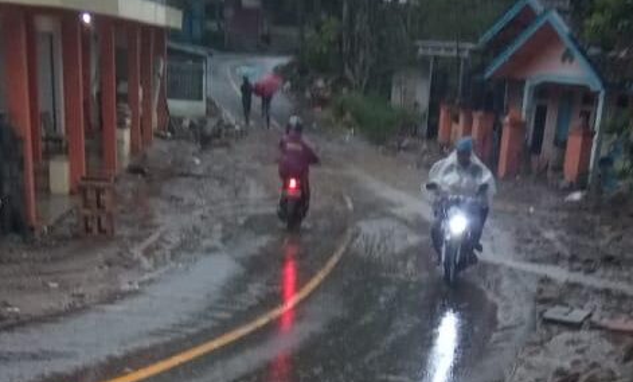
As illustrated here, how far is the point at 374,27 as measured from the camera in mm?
37195

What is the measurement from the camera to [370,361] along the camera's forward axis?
24.5 ft

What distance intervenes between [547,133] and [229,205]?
11812 mm

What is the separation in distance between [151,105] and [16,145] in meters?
10.9

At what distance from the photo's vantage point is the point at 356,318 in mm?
8845

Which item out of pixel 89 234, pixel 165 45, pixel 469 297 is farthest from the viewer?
pixel 165 45

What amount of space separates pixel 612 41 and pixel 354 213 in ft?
17.7

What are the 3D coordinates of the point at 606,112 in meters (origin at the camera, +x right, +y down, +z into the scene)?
(7.16, -1.92, 20.64)

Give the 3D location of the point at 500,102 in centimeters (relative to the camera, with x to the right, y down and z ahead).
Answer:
(603, -287, 2731)

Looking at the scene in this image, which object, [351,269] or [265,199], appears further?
[265,199]

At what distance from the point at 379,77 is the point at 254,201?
21.5 meters

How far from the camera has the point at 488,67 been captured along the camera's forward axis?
979 inches

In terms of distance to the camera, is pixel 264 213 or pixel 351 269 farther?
pixel 264 213

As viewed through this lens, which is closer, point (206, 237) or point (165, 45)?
point (206, 237)

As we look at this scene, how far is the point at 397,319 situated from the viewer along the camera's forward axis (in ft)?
29.2

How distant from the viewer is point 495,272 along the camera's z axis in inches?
452

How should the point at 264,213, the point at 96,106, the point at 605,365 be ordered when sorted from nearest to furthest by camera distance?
the point at 605,365
the point at 264,213
the point at 96,106

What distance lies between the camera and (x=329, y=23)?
126 feet

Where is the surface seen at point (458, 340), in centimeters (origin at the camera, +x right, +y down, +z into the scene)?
(145, 153, 834)

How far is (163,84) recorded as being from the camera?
1064 inches

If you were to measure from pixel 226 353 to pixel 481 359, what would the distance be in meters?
2.45

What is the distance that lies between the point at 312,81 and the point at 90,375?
119ft

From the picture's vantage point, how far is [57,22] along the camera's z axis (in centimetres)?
1715
